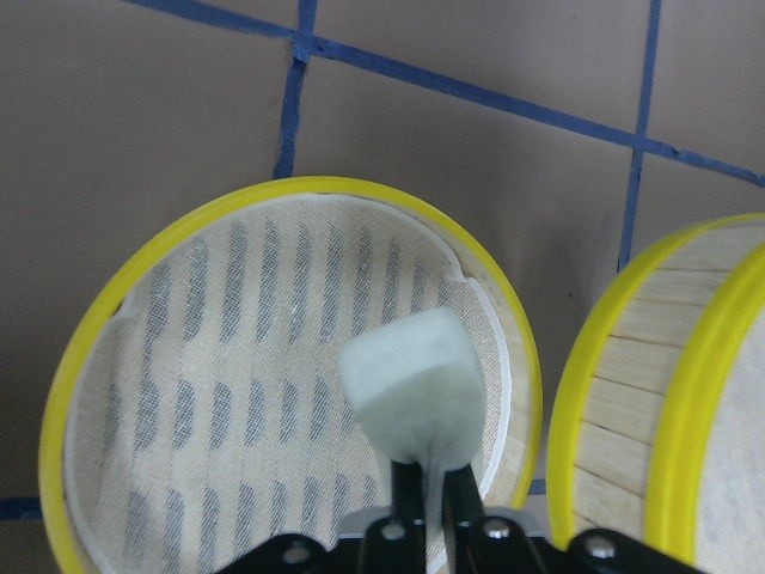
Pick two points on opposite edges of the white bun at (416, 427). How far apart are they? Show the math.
Physical size ≈ 3.6 cm
Edge pixels: (375, 449), (487, 392)
Size in pixels = sqrt((487 - 375)^2 + (449 - 392)^2) = 126 px
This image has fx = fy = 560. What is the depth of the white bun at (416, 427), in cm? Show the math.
Depth = focal length * physical size / size in pixels = 560 * 3.6 / 126 = 16.0 cm
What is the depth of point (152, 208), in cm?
27.9
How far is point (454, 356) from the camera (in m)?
0.16
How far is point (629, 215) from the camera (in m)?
0.40
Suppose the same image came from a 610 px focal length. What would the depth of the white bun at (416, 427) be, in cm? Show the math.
Depth = focal length * physical size / size in pixels = 610 * 3.6 / 126 = 17.4 cm
